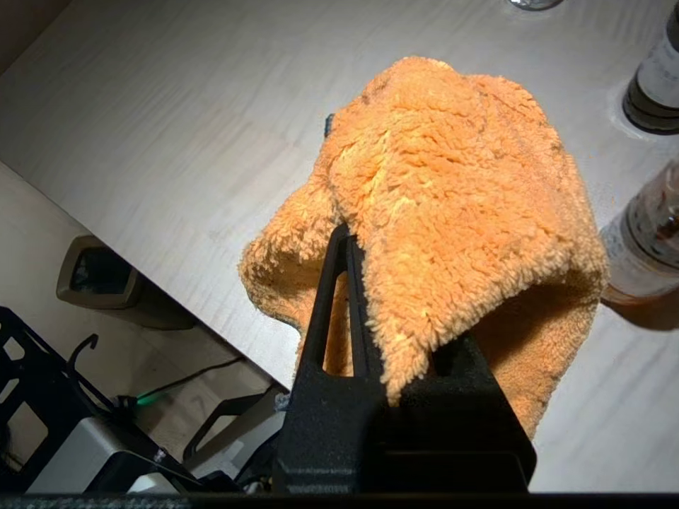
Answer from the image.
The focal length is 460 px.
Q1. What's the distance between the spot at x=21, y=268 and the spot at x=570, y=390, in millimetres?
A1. 1644 mm

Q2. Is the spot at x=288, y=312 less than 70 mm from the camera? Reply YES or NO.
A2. NO

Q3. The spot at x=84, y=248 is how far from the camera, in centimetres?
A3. 126.4 cm

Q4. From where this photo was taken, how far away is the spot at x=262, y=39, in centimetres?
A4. 56.3 cm

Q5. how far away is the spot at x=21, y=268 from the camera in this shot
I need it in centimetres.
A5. 147.5 cm

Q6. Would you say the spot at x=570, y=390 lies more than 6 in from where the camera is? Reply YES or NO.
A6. YES

